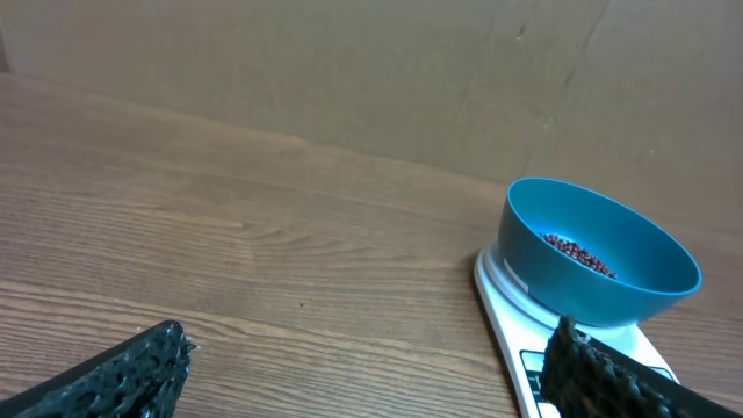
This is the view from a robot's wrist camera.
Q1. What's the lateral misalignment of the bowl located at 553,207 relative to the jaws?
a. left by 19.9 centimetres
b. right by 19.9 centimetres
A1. b

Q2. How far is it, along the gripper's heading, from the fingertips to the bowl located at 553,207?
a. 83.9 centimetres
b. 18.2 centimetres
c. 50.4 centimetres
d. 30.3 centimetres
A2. d

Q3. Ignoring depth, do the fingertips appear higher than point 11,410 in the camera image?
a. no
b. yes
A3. b

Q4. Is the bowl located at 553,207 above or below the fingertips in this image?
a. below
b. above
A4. b

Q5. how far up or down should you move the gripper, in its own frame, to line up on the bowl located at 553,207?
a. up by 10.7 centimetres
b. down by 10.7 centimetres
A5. b

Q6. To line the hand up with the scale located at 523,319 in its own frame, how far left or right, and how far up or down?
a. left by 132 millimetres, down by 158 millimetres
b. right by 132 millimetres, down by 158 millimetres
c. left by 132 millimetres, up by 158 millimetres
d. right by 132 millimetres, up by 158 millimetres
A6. b

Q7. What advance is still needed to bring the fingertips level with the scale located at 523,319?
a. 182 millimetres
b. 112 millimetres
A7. a

